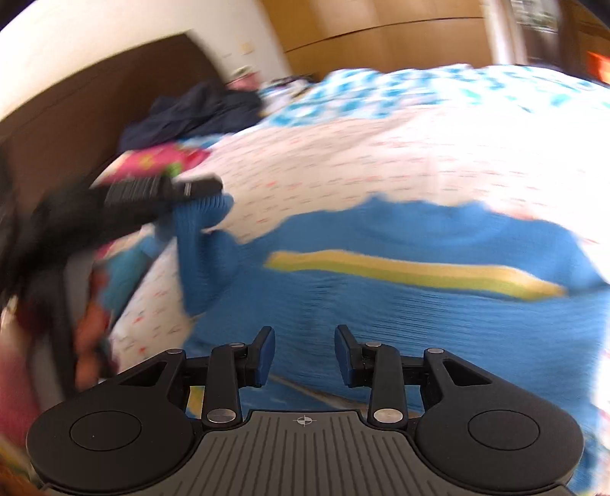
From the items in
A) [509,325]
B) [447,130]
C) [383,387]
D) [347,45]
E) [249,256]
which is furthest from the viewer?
[347,45]

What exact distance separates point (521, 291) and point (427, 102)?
51.2 cm

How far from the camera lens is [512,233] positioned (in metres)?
0.199

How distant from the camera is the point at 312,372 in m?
0.183

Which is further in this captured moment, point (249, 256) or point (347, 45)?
point (347, 45)

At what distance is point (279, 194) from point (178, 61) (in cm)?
121.2

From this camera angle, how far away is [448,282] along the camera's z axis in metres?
0.192

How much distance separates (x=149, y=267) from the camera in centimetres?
40.3

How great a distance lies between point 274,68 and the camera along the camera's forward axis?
6.204 ft

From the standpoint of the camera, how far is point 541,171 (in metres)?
0.247

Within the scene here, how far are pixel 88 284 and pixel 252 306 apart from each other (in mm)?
141

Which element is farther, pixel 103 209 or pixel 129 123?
pixel 129 123

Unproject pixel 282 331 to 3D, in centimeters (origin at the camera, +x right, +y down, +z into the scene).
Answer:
(-1.8, 5.2, 21.4)

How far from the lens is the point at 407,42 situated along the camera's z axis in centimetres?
151.4

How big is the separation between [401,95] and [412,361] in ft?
2.373

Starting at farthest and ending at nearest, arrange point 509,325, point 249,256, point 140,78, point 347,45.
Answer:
1. point 347,45
2. point 140,78
3. point 249,256
4. point 509,325

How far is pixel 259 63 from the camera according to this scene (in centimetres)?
171.5

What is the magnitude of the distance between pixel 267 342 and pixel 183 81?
1401mm

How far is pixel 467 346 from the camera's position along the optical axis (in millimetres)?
152

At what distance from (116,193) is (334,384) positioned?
0.555ft

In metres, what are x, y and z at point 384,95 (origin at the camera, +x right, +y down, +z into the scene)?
(0.217, -0.460, 0.659)

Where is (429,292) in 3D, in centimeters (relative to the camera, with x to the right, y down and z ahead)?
(9.0, 2.1, 19.3)

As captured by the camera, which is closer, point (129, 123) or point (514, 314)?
point (514, 314)
